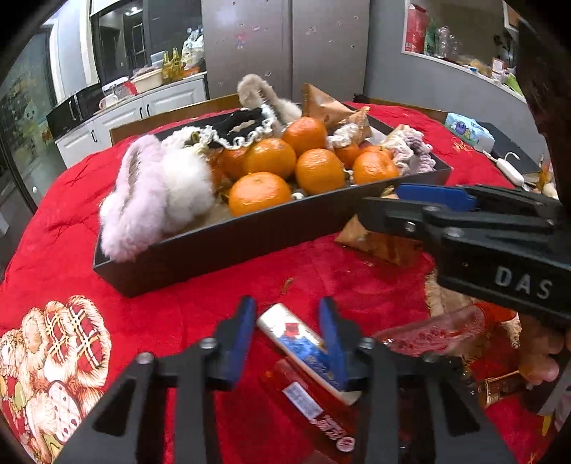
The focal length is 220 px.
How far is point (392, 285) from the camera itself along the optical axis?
132 mm

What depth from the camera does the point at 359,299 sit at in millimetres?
127

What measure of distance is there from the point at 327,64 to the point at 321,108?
44.69 inches

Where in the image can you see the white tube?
(303,348)

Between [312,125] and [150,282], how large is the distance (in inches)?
6.72

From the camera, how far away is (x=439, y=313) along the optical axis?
116 millimetres

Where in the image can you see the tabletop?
(53, 228)

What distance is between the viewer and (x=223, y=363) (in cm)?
6.9

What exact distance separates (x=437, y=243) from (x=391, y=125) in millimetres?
388

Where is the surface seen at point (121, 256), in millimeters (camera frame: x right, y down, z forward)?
(-85, 6, 89)

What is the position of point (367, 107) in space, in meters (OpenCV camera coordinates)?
(0.097, -0.163, 0.209)

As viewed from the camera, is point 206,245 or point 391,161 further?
point 391,161

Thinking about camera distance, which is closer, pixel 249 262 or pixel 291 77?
pixel 249 262

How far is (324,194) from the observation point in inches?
5.04

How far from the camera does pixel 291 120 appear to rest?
0.666 ft

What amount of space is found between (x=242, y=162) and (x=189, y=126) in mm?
136

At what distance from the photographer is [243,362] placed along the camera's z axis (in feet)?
0.273

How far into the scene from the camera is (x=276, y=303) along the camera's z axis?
0.415 feet

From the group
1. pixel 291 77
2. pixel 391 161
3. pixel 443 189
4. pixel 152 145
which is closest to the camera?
pixel 443 189
